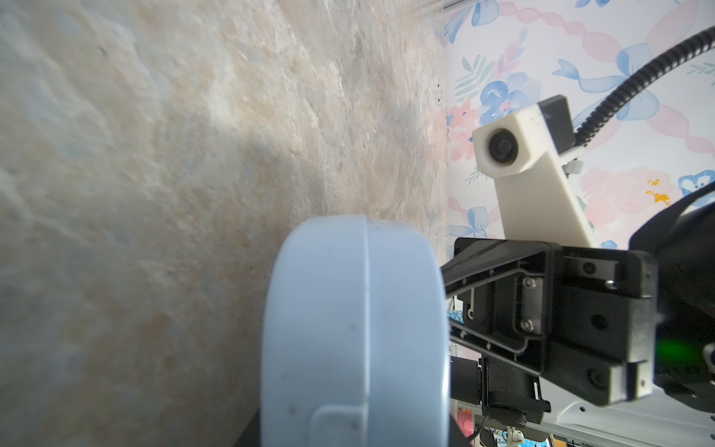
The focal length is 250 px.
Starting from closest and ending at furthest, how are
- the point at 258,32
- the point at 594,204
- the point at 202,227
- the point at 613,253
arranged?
the point at 202,227, the point at 258,32, the point at 613,253, the point at 594,204

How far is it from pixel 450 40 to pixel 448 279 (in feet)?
2.559

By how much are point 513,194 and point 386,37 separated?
0.607 feet

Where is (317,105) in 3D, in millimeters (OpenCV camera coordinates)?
(-19, -63, 138)

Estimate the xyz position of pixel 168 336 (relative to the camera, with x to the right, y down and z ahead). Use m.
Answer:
(-0.053, 0.029, 0.071)

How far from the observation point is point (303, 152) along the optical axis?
4.99 inches

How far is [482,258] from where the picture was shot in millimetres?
138

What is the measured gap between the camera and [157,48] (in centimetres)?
7.0

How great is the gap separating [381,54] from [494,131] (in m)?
0.132

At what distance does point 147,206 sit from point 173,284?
0.022 metres

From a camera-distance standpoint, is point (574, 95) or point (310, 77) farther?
point (574, 95)

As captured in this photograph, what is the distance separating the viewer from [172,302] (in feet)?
0.238

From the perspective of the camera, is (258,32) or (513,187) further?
(513,187)

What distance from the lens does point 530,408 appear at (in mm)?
346

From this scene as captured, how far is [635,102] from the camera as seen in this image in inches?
20.76

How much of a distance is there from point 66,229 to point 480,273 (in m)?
0.154

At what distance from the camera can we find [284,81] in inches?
4.51

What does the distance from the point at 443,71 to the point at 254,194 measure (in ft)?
2.129

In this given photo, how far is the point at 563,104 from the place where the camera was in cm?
14.1

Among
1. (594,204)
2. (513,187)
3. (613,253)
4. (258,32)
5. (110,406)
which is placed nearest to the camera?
(110,406)

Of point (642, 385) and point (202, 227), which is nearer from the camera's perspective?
point (202, 227)

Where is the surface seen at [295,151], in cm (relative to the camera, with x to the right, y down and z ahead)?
(-2.8, -3.5, 12.1)

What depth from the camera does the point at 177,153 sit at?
0.244 feet
